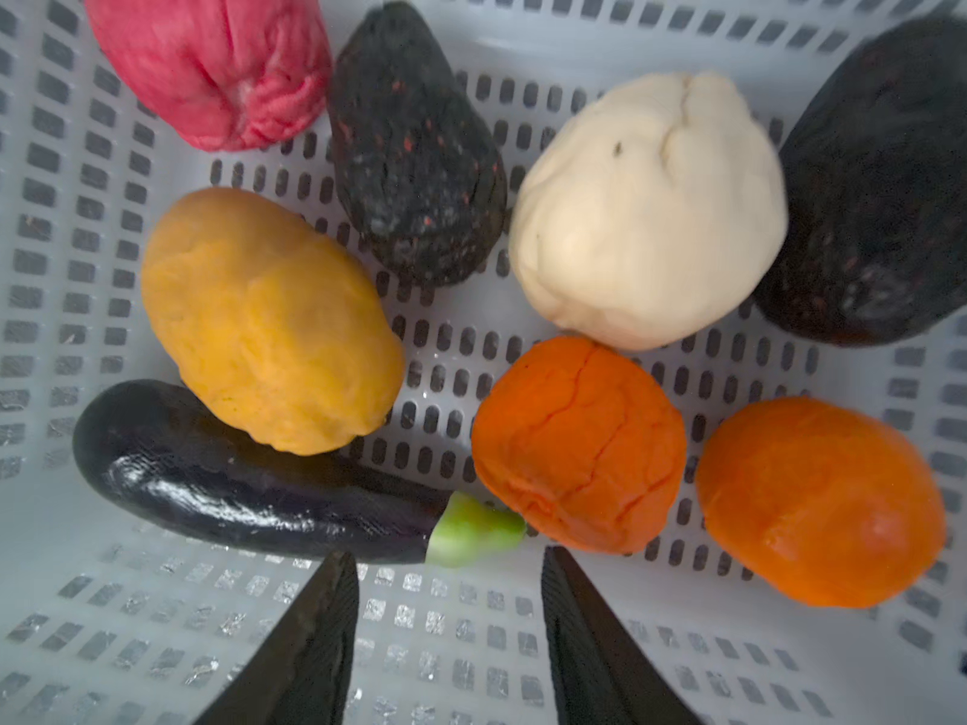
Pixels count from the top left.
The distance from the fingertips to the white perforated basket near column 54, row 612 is 0.120 m.
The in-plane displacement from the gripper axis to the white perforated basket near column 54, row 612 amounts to 0.115 m left and 0.032 m down.
